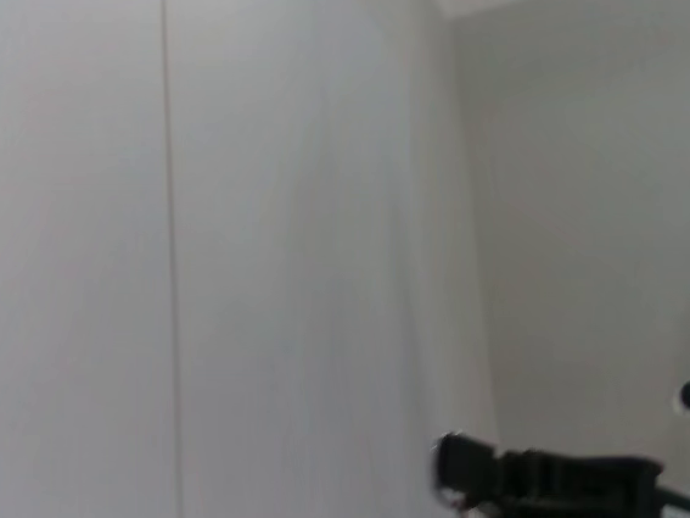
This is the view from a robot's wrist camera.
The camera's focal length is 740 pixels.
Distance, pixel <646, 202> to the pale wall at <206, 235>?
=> 1258 millimetres
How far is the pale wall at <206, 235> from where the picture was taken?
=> 746 millimetres
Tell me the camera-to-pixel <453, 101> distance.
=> 1738 millimetres
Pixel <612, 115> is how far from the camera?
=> 1740 millimetres
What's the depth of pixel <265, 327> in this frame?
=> 821 millimetres
